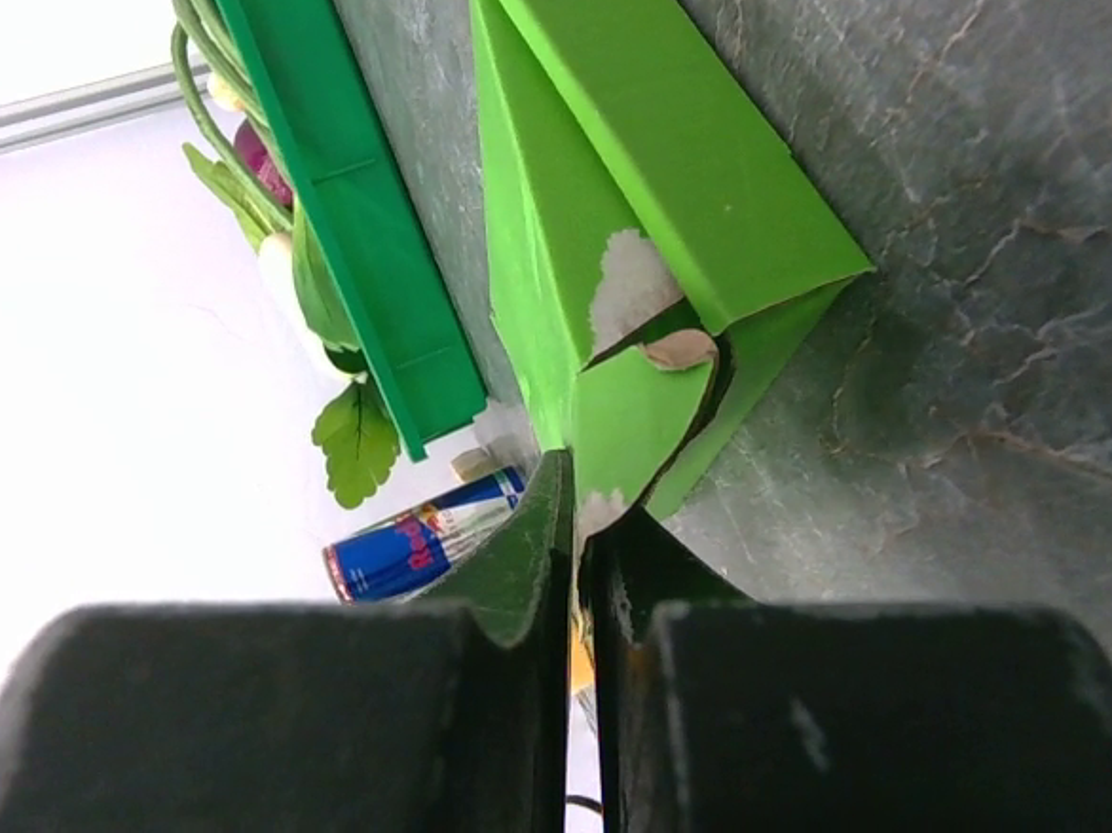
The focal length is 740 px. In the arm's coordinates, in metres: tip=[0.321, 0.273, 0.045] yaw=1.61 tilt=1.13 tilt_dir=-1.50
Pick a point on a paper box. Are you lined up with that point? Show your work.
Paper box: at (632, 169)
Where the gripper would land if lowered straight down: (726, 407)
Gap right in the picture ≈ -0.001 m
Gap up in the picture ≈ 0.069 m
Picture right, in the arm's axes = (cos(yaw), sin(yaw)) = (cos(1.61), sin(1.61)) = (-0.039, 0.999)
Picture up, in the arm's axes = (-sin(yaw), cos(yaw)) = (-0.999, -0.039)
Move = gap right * picture right + gap up * picture up = -0.001 * (-0.039, 0.999) + 0.069 * (-0.999, -0.039) = (-0.069, -0.004) m
Target = tip + move = (0.321, 0.273) + (-0.069, -0.004) = (0.252, 0.269) m
Length of the move = sqrt((-0.069)^2 + (-0.004)^2) = 0.069 m
Lined up (within 0.02 m)? 0.069 >= 0.02, so no
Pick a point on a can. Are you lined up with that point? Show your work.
Can: at (414, 558)
Where the gripper would land if lowered straight down: (726, 407)
Gap right in the picture ≈ -0.150 m
Gap up in the picture ≈ -0.298 m
Picture right, in the arm's axes = (cos(yaw), sin(yaw)) = (cos(1.61), sin(1.61)) = (-0.039, 0.999)
Picture up, in the arm's axes = (-sin(yaw), cos(yaw)) = (-0.999, -0.039)
Move = gap right * picture right + gap up * picture up = -0.150 * (-0.039, 0.999) + (-0.298) * (-0.999, -0.039) = (0.304, -0.138) m
Target = tip + move = (0.321, 0.273) + (0.304, -0.138) = (0.625, 0.135) m
Length of the move = sqrt(0.304^2 + (-0.138)^2) = 0.334 m
Lined up (within 0.02 m)? 0.334 >= 0.02, so no
